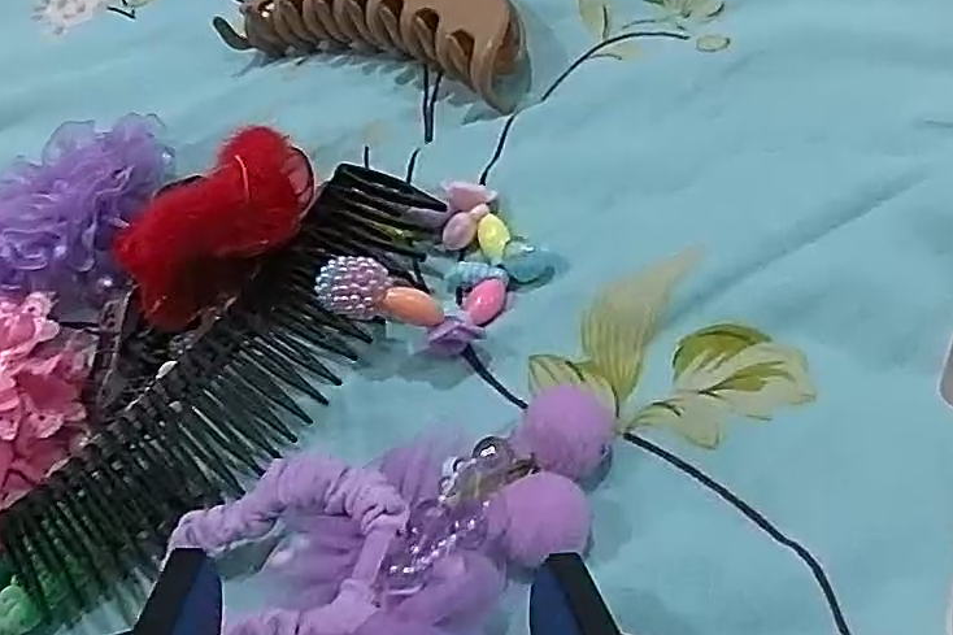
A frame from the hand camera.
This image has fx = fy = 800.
**In this image, is the red velvet bow hair clip at (196, 242) narrower than 60 mm? Yes or no?**
Yes

**Where along the depth axis is the red velvet bow hair clip at (196, 242), counting from the camera?**
It's about 188 mm away.

**Estimate depth: the purple tulle hair clip at (391, 564).**
The depth is 136 mm.

